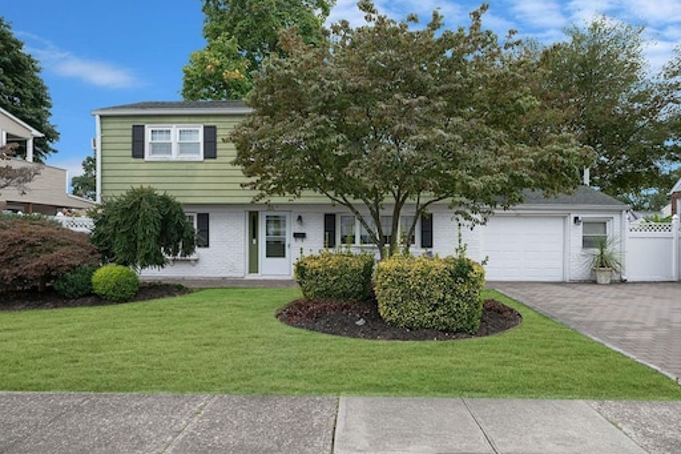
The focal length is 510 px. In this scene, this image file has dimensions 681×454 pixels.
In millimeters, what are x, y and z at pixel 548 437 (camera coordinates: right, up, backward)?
(1540, -1554, -3676)

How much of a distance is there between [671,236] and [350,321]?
13388mm

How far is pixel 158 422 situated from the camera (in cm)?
399

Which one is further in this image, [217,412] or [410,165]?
[410,165]

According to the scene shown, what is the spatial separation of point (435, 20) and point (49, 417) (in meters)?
7.56

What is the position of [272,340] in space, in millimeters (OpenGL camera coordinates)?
(-954, -1580, -7047)

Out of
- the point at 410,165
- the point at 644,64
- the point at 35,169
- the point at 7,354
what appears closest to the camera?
the point at 7,354

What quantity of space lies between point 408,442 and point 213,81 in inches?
929

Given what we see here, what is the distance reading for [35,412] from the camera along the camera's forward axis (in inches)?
167

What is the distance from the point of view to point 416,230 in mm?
16092

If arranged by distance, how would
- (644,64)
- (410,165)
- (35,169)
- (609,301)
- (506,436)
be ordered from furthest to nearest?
(644,64), (35,169), (609,301), (410,165), (506,436)

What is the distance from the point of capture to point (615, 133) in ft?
81.0

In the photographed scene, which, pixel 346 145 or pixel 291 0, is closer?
pixel 346 145

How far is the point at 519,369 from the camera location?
18.3 ft

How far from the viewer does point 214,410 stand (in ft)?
14.0

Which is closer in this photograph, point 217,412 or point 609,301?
point 217,412

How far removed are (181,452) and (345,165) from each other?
600 centimetres

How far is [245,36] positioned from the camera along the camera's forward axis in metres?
26.1

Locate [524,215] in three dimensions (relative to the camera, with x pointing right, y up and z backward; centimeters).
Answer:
(592, 38, -1610)

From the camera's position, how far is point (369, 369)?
5.57 metres

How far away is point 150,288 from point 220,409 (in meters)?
8.85

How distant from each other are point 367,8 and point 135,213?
6859mm

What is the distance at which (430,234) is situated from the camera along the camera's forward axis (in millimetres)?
16143
